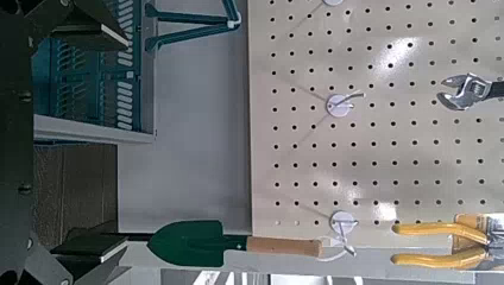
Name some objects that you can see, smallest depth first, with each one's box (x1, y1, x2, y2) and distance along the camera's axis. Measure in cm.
1. silver adjustable wrench: [437, 74, 504, 110]; 28.0 cm
2. yellow handled pliers: [391, 223, 504, 268]; 28.3 cm
3. teal plastic basket: [33, 0, 141, 132]; 33.2 cm
4. white round hook: [329, 211, 357, 238]; 37.8 cm
5. beige pegboard: [248, 0, 504, 247]; 38.2 cm
6. white round hook: [326, 94, 353, 118]; 38.3 cm

